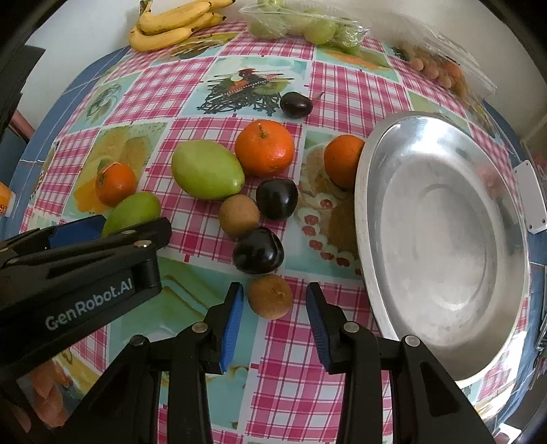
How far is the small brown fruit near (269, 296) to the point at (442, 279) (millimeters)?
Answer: It comes to 142 millimeters.
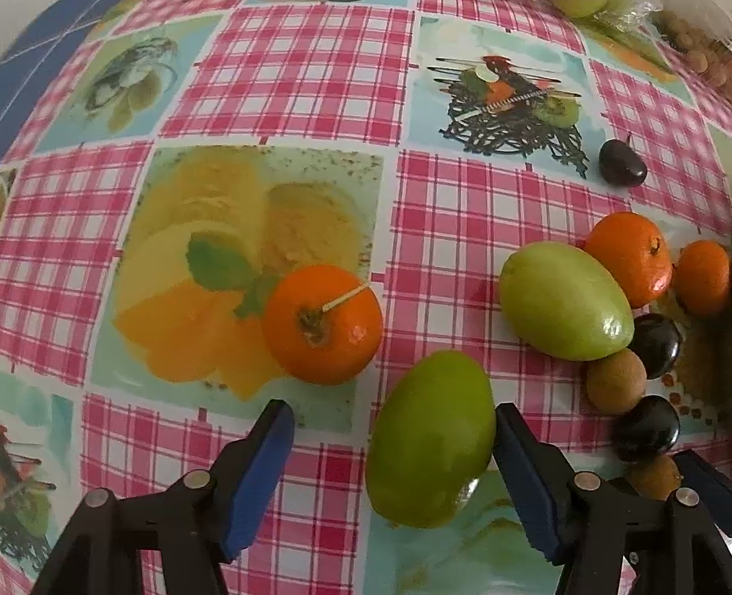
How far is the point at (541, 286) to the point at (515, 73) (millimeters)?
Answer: It comes to 151 millimeters.
